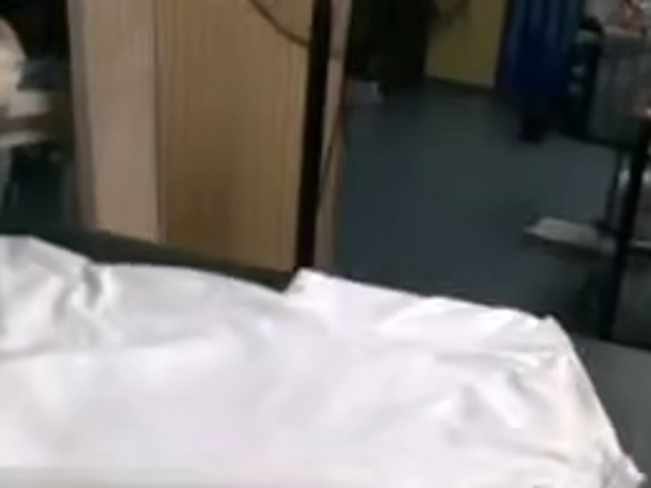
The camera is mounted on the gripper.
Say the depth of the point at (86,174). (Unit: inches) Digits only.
47.8
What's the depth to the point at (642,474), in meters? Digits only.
0.403
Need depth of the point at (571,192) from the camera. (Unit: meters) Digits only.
4.433
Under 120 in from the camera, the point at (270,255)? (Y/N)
Y
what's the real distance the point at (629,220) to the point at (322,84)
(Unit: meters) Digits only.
1.095
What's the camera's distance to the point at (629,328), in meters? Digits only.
2.645
